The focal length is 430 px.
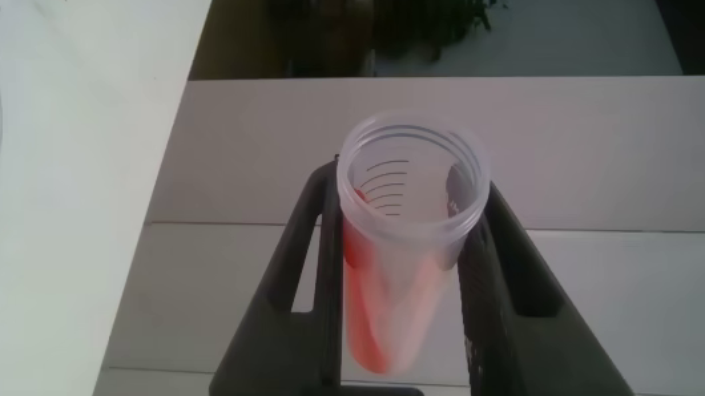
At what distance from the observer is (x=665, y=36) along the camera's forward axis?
148.49 inches

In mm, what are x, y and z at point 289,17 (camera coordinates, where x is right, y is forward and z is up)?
(-485, 3325, 1387)

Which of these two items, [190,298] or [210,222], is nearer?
[190,298]

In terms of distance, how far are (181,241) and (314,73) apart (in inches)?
100.05

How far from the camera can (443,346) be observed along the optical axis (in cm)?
103.3

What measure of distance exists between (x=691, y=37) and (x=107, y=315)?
466.1 cm

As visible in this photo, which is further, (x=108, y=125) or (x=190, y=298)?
(x=190, y=298)

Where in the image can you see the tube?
[405, 259]

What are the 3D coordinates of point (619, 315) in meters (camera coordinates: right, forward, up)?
(0.678, 1.075, -0.299)

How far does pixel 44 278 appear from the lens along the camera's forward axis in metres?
0.251

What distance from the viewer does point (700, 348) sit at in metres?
1.025

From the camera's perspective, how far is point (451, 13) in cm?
398.6

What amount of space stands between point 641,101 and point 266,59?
2553 millimetres

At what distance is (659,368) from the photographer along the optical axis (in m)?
1.005

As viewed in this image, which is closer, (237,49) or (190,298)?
(190,298)

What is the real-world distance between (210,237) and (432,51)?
326.5 centimetres

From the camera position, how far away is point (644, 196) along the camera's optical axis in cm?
116.9

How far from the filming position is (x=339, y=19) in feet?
10.905
